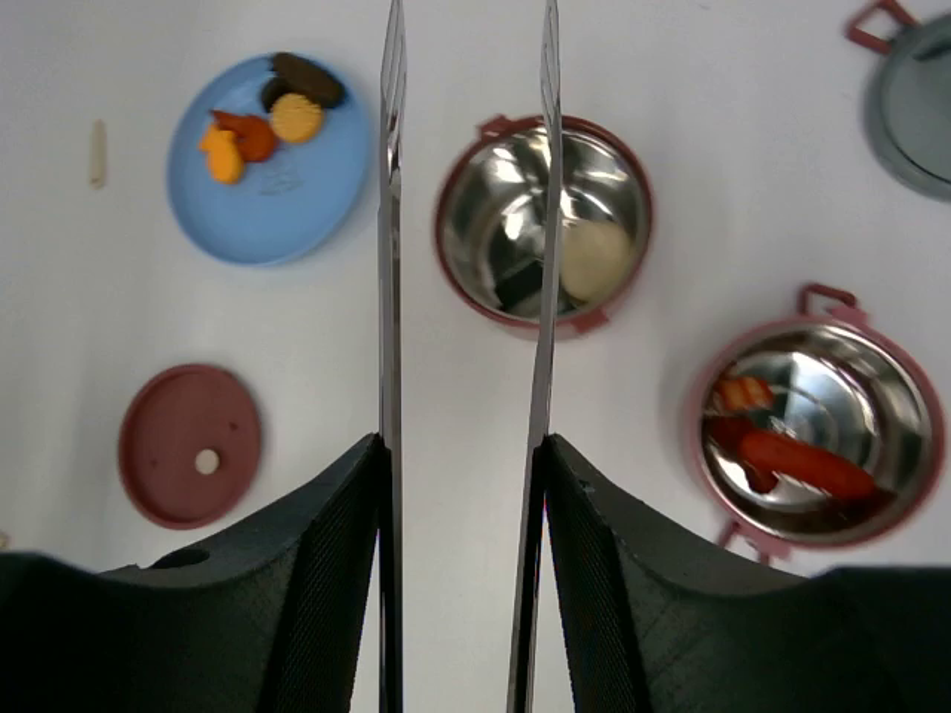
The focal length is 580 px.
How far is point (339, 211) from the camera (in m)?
0.508
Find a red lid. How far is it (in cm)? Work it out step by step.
Pixel: (189, 424)
Edges: (190, 364), (190, 528)
Size in pixels = 528 − 364 = 164 px
Real size ≈ 14.3 cm
Depth = focal length × real size / size in pixels = 580 × 14.3 / 164 = 50.6 cm
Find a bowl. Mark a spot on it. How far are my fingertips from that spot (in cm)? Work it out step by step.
Where the fingertips would meet: pixel (460, 440), depth ≈ 14.9 cm
Bowl: pixel (850, 397), depth ≈ 39.5 cm
Ahead = object depth − fingertip depth = 39.5 − 14.9 = 24.6 cm
Right of the fingertips ≈ 26.1 cm
Down from the fingertips ≈ 0.4 cm
Total distance = √(ahead² + right² + down²) = √(24.6² + 26.1² + 0.4²) = 35.9 cm
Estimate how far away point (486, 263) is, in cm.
43.7
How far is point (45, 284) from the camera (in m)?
0.577
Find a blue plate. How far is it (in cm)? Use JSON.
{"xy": [291, 199], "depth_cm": 52.2}
